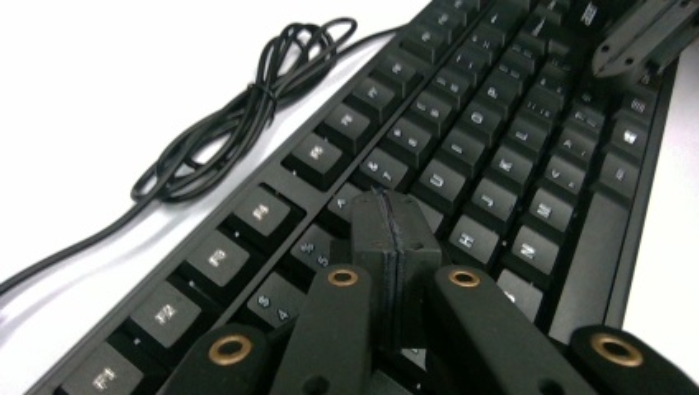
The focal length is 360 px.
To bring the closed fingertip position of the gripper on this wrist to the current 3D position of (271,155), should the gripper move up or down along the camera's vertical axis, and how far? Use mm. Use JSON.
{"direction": "up", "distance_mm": 23}

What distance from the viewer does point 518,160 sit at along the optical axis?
0.451 feet

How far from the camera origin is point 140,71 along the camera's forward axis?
0.168 m

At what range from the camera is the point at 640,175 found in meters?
0.149

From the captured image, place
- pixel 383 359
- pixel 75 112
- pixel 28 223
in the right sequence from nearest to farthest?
pixel 383 359
pixel 28 223
pixel 75 112

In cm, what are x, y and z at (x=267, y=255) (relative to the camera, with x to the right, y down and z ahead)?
(-2.5, 1.8, 11.0)

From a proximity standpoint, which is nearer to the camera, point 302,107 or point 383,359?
point 383,359

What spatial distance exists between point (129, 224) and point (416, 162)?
0.106 meters

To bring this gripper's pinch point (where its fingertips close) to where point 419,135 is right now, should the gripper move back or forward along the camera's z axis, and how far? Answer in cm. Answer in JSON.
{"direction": "forward", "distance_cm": 2.3}

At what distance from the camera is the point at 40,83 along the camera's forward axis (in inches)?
6.21

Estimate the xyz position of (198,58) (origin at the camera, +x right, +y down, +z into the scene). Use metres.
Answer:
(-0.075, -0.069, 0.177)

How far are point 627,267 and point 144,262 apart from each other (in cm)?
16.9

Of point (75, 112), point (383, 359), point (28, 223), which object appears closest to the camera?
point (383, 359)

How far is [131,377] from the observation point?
0.086m

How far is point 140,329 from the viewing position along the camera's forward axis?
92 mm

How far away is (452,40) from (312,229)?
12.3 centimetres

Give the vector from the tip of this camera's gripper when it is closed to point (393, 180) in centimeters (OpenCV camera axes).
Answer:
(0.5, -1.4, 1.1)

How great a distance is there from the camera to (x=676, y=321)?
0.132 metres

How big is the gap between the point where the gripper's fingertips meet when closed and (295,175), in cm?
3.5

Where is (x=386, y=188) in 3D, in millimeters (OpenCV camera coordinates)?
(13, -3, 124)

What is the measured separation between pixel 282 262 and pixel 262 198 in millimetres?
22

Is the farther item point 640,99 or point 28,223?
point 640,99

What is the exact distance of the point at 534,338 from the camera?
0.053 m

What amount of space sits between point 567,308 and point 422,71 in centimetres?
11.0

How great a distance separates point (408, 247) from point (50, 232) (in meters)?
0.126

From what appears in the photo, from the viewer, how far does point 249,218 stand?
0.110 meters

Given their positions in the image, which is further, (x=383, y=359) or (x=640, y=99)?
(x=640, y=99)
